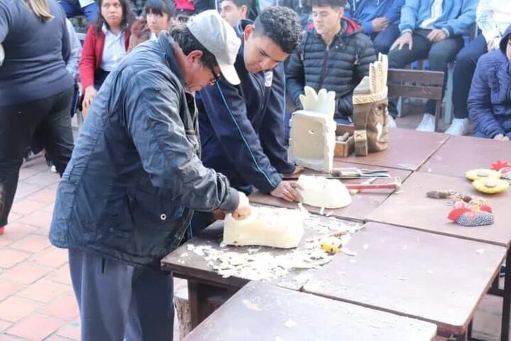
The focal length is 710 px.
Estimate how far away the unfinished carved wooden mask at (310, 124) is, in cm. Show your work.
Edges: (322, 89), (316, 171)
Physical span ≈ 37.8 cm
Span in pixels = √((322 - 316)² + (171 - 89)²) = 82 px
Distance = focal length · physical span / span in pixels = 710 · 37.8 / 82 = 327.3 cm
